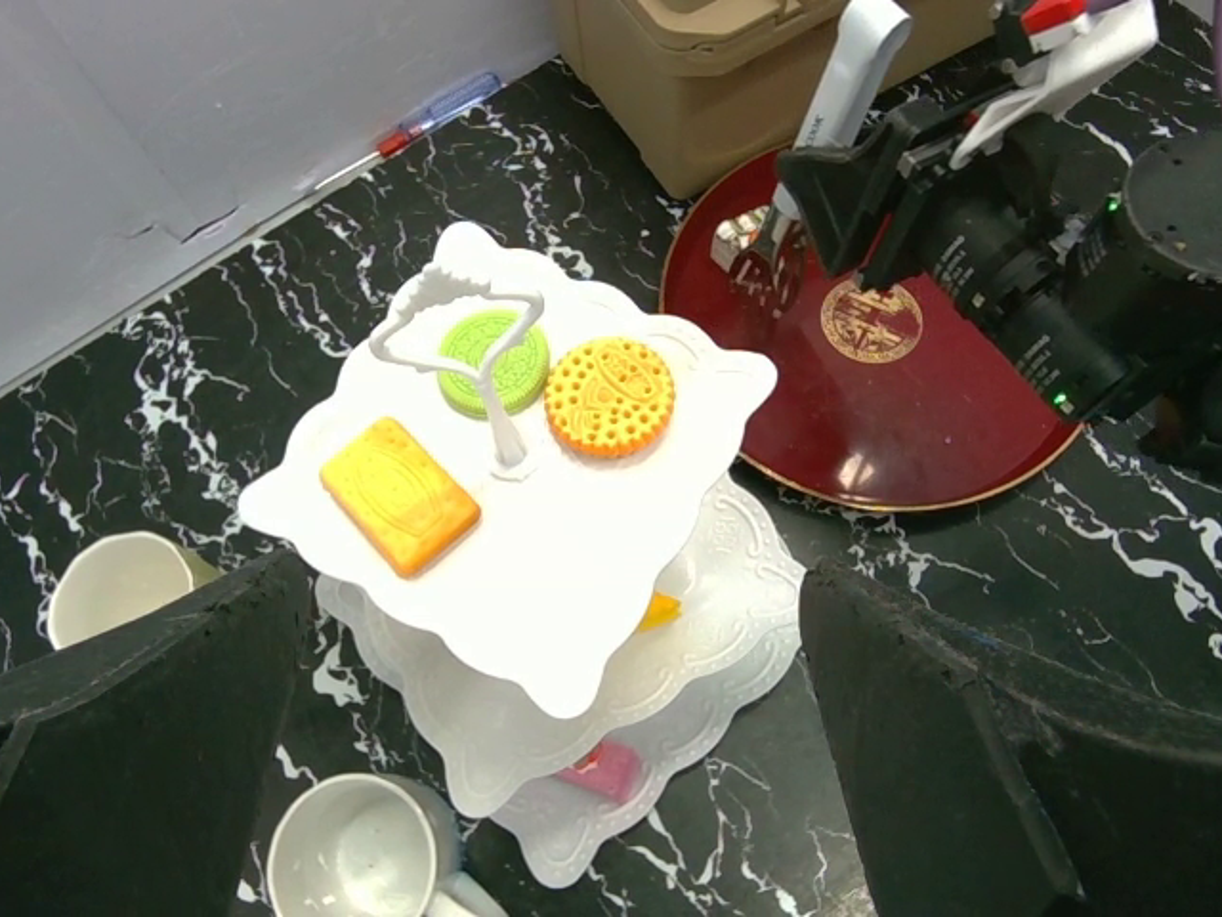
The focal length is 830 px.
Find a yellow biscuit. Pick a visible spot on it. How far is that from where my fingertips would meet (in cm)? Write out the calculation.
Where the fingertips would meet: at (550, 565), depth ≈ 14.9 cm
Yellow biscuit: at (401, 497), depth ≈ 29.5 cm
Ahead = object depth - fingertip depth = 29.5 - 14.9 = 14.6 cm
Right of the fingertips ≈ -5.5 cm
Down from the fingertips ≈ -0.7 cm
Total distance = sqrt(ahead^2 + right^2 + down^2) = sqrt(14.6^2 + (-5.5)^2 + (-0.7)^2) = 15.6 cm
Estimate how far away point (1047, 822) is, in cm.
7.4
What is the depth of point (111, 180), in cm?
60.1
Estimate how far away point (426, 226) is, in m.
0.660
